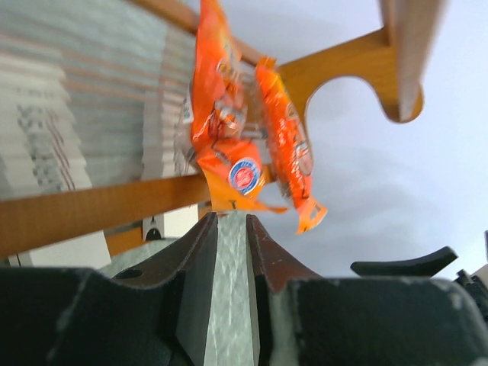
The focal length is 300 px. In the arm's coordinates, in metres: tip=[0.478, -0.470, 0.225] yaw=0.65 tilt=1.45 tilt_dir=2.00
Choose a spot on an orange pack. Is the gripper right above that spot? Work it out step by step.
Orange pack: pixel (290, 152)
Where the gripper would land: (65, 248)
Offset right in the image ≈ 0.113 m
Offset up in the image ≈ 0.101 m
Image right, in the arm's axes = (cos(yaw), sin(yaw)) = (cos(0.65), sin(0.65)) = (0.796, 0.605)
Image up, in the arm's axes = (-sin(yaw), cos(yaw)) = (-0.605, 0.796)
Move = offset right · image right + offset up · image up = 0.113 · (0.796, 0.605) + 0.101 · (-0.605, 0.796) = (0.029, 0.149) m
Target = tip + move = (0.478, -0.470) + (0.029, 0.149) = (0.507, -0.321) m
Length of the move = √(0.029² + 0.149²) = 0.152 m
Lined up (within 0.02 m)? 0.152 ≥ 0.02, so no
